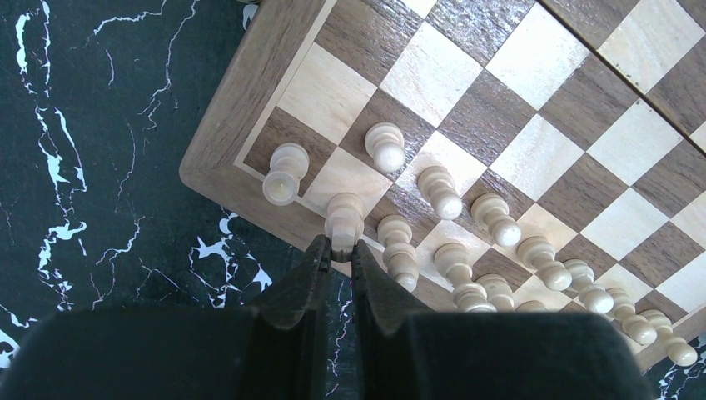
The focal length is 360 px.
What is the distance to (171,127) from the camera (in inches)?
6.96

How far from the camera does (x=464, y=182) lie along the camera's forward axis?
0.163 meters

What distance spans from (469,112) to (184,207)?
6.01 inches

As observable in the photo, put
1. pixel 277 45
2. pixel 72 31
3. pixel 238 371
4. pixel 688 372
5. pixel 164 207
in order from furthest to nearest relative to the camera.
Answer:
pixel 688 372, pixel 164 207, pixel 72 31, pixel 277 45, pixel 238 371

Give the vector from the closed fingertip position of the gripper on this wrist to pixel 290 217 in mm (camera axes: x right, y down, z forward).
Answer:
(-24, -11, 22)

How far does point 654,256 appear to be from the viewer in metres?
0.181

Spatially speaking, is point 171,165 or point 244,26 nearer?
point 244,26

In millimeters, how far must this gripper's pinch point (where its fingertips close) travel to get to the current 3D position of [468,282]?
59

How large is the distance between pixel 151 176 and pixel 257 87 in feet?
0.281

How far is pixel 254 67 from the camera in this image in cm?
14.2

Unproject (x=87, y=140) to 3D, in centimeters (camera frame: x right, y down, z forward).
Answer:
(-13.1, -3.2, 17.9)

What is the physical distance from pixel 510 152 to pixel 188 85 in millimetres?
150

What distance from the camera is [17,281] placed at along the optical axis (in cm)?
21.7

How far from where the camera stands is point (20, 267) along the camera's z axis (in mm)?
213

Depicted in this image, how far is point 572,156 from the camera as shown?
0.158 metres

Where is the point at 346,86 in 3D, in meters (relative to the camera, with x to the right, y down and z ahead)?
(0.000, -0.047, 0.145)

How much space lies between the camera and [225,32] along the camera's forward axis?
15.9 cm

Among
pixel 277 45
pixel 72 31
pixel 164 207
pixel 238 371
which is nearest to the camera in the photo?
pixel 238 371

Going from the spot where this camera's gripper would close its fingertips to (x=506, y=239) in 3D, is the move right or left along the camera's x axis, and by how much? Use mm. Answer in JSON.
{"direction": "right", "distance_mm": 67}

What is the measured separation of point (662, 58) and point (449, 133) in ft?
0.284

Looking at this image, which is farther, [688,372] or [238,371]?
[688,372]

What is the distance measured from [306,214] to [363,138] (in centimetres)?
4.5

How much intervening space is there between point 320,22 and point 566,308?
0.630 ft

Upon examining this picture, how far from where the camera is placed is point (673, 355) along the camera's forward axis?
17.7 centimetres

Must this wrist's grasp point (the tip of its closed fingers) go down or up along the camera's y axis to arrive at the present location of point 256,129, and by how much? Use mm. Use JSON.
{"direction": "up", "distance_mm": 49}

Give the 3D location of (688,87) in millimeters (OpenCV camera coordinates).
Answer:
(139, -47, 145)

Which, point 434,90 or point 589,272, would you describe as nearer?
point 434,90
